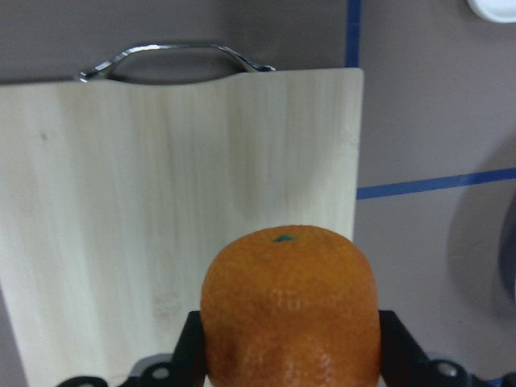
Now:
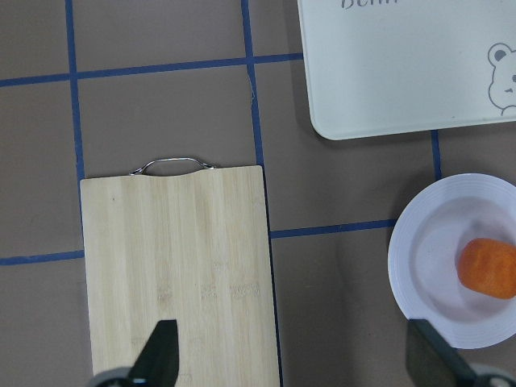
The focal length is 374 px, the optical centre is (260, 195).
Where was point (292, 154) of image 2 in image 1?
[412, 45]
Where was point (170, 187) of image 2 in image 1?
[175, 110]
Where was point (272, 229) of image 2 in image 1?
[362, 184]
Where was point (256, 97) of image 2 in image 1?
out of view
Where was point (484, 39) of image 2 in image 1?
out of view
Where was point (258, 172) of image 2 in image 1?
[356, 83]
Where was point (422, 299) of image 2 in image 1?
out of view
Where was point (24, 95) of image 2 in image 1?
out of view
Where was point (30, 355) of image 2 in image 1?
out of view
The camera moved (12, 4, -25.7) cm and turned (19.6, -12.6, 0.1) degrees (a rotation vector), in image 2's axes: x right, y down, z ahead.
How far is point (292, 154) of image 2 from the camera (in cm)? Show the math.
Same point in image 1: (412, 45)
Lens distortion: small
Corrected for the turn = (412, 45) rotated by (-19.6, 12.6, -0.1) degrees = (502, 171)
Parallax in x = 502 − 292 = 210 px
Pixels from centre = 502 − 260 = 242 px
Depth = (focal length × move right − pixels from centre × move ahead) / parallax = (374 × 12 − 242 × (-25.7)) / 210 = (4488 − (-6219.4)) / 210 = 10707.4 / 210 = 51.0 cm
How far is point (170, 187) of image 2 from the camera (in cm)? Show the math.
Same point in image 1: (175, 110)
Lens distortion: small
Corrected for the turn = (175, 110) rotated by (-19.6, 12.6, -0.1) degrees = (260, 241)
Parallax in x = 260 − 170 = 90 px
Pixels from centre = 260 − 260 = 0 px
Depth = (focal length × move right − pixels from centre × move ahead) / parallax = (374 × 12 − 0 × (-25.7)) / 90 = (4488 − 0) / 90 = 4488 / 90 = 49.9 cm
